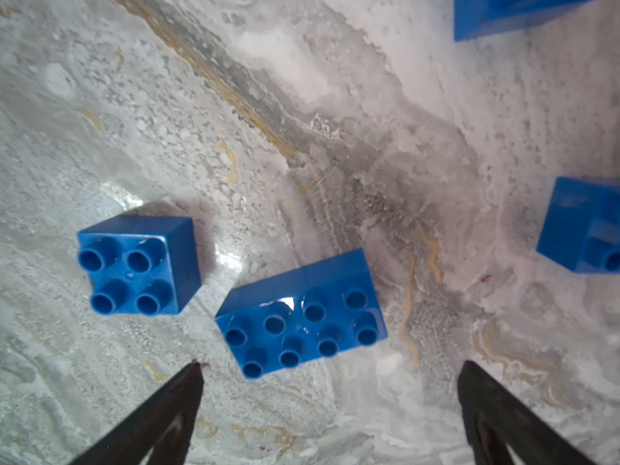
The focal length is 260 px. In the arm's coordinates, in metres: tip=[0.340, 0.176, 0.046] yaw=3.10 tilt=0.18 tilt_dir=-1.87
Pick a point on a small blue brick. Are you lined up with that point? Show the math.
Small blue brick: at (293, 318)
Spot straight below the gripper: (326, 354)
Offset right in the picture ≈ -0.013 m
Offset up in the picture ≈ 0.014 m
Picture right, in the arm's axes = (cos(yaw), sin(yaw)) = (cos(3.10), sin(3.10)) = (-0.999, 0.042)
Picture up, in the arm's axes = (-sin(yaw), cos(yaw)) = (-0.042, -0.999)
Move = offset right × picture right + offset up × picture up = -0.013 × (-0.999, 0.042) + 0.014 × (-0.042, -0.999) = (0.012, -0.015) m
New position = tip + move = (0.340, 0.176) + (0.012, -0.015) = (0.352, 0.161) m
Distance to move = √(0.012² + (-0.015)²) = 0.019 m
Lined up (within 0.02 m)? 0.019 < 0.02, so yes
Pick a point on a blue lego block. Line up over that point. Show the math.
Blue lego block: at (138, 253)
Spot straight below the gripper: (326, 354)
Offset right in the picture ≈ -0.067 m
Offset up in the picture ≈ 0.041 m
Picture right, in the arm's axes = (cos(yaw), sin(yaw)) = (cos(3.10), sin(3.10)) = (-0.999, 0.042)
Picture up, in the arm's axes = (-sin(yaw), cos(yaw)) = (-0.042, -0.999)
Move = offset right × picture right + offset up × picture up = -0.067 × (-0.999, 0.042) + 0.041 × (-0.042, -0.999) = (0.065, -0.044) m
New position = tip + move = (0.340, 0.176) + (0.065, -0.044) = (0.405, 0.132) m
Distance to move = √(0.065² + (-0.044)²) = 0.078 m
Lined up before the move (within 0.02 m)? 0.078 ≥ 0.02, so no
